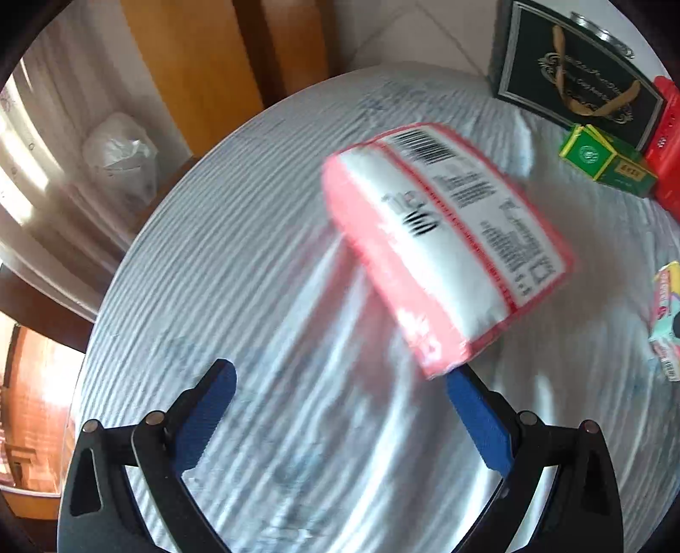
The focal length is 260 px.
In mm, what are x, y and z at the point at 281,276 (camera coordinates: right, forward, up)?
(-34, 149, 0)

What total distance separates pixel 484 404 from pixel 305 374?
83 millimetres

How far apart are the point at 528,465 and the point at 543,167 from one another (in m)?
0.253

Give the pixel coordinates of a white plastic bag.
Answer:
(121, 157)

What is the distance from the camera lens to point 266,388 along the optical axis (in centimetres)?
12.0

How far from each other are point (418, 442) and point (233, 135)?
12.19 inches

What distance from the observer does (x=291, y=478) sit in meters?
0.097

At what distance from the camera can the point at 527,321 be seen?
4.70 inches

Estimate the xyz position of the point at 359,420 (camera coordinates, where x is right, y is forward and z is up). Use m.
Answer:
(0.009, 0.108, -0.066)

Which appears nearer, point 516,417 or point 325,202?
point 516,417

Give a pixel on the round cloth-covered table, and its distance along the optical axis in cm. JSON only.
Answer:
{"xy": [254, 277], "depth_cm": 15.1}

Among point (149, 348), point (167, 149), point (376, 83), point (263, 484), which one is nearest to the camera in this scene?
point (263, 484)

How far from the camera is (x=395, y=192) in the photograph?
103 millimetres

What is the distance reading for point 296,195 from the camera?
180 mm

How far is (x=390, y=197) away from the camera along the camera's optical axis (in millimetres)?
102

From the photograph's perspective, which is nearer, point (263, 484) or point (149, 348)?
point (263, 484)

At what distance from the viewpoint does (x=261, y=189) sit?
0.615ft

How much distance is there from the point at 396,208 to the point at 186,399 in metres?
0.104

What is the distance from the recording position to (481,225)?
0.088 meters
